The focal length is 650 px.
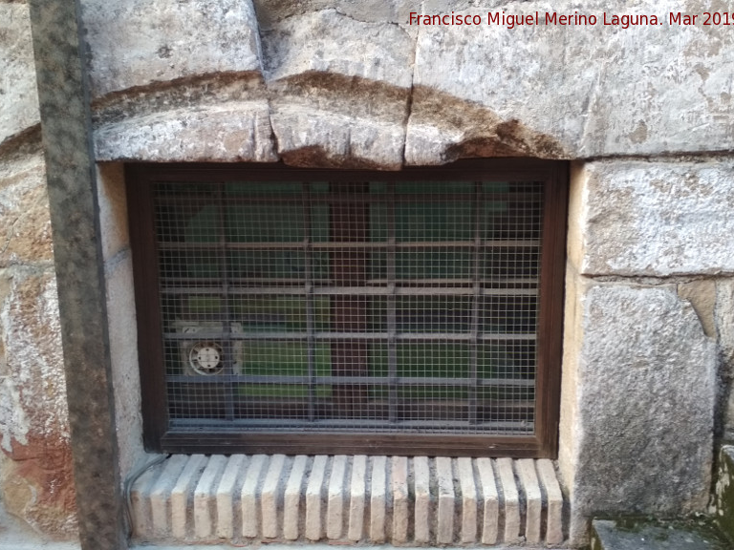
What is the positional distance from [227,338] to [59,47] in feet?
3.03

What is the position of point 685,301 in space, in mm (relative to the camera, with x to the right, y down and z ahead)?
(819, 67, 1658)

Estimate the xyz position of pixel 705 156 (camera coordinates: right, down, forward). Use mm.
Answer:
(845, -297, 1608)

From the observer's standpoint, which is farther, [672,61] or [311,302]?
[311,302]

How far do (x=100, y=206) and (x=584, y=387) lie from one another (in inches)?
54.1

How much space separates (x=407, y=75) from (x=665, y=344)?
96 centimetres

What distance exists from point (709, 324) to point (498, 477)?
73 cm

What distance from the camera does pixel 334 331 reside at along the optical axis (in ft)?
6.53

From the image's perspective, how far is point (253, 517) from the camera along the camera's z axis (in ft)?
6.12

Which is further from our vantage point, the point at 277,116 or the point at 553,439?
the point at 553,439

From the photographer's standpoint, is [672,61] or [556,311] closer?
[672,61]

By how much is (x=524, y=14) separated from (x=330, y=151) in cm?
58

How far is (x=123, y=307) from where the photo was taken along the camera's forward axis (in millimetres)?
1868

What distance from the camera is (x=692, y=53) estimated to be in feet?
5.07

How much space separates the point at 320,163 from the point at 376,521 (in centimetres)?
103

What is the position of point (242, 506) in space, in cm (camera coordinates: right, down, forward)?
(-36, 67, 186)

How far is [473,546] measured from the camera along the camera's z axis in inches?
73.7

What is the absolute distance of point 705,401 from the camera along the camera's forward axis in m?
1.70

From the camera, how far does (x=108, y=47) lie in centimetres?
162

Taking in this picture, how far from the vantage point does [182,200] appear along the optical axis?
191cm

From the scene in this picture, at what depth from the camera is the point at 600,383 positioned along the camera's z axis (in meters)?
1.71
